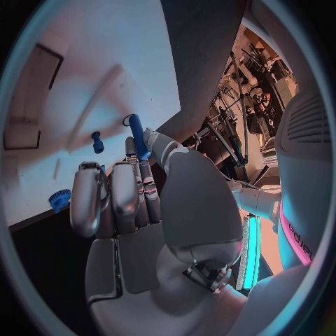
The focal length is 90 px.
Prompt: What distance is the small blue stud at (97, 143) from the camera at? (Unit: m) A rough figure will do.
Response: Approximately 0.10 m.

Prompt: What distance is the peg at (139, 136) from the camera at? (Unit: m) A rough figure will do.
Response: Approximately 0.13 m.

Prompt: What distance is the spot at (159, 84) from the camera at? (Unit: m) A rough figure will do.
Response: Approximately 0.11 m.

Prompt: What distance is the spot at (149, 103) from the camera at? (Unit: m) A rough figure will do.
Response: Approximately 0.13 m.

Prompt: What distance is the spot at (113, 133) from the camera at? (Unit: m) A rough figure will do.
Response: Approximately 0.13 m.

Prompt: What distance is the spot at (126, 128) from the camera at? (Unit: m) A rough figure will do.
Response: Approximately 0.14 m.

